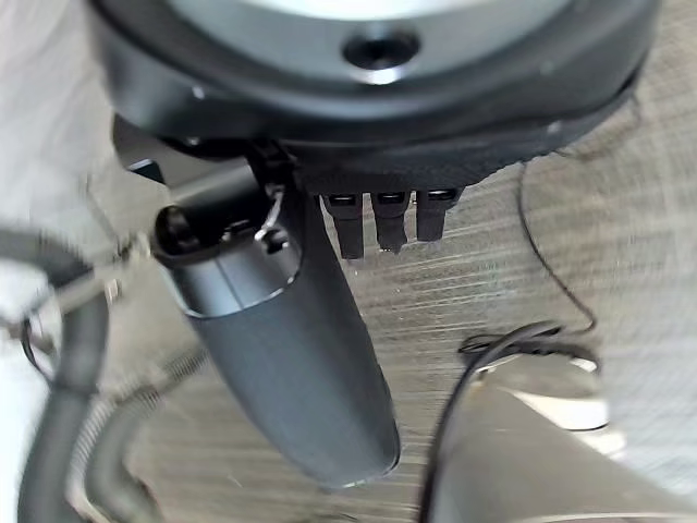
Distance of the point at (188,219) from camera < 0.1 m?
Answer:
Yes
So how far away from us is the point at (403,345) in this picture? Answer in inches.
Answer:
Roughly 24.7 in.
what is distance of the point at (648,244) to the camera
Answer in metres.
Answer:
The point at (648,244) sits about 0.499 m away.
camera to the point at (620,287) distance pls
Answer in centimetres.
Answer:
It's roughly 51.2 cm from the lens.
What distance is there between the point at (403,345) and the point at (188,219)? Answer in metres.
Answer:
Roughly 0.600 m in a straight line.
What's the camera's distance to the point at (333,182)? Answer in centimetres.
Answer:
7.1 cm from the camera.
